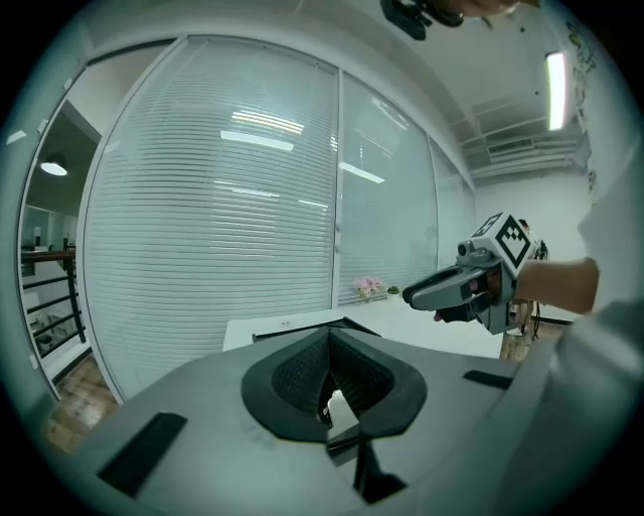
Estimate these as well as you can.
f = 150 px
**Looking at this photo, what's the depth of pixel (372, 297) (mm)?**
The camera is 770 mm from pixel (372, 297).

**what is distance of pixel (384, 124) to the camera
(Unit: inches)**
Roughly 33.6 in from the viewpoint.

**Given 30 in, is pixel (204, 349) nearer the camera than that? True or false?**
true

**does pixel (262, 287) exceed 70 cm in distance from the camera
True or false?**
false

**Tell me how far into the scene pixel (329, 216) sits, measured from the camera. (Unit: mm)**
Estimated at 662 mm.

